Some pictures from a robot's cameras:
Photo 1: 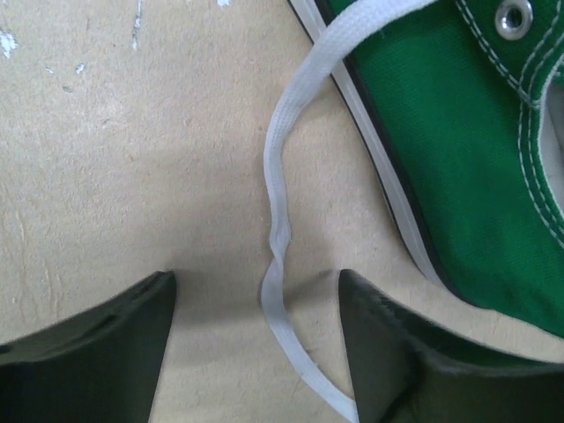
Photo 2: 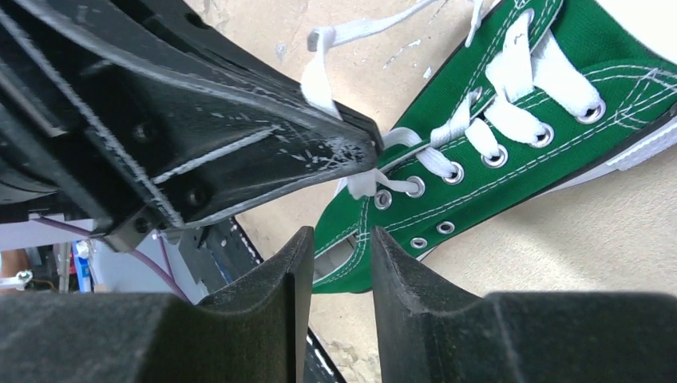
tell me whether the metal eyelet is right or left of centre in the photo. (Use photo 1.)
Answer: right
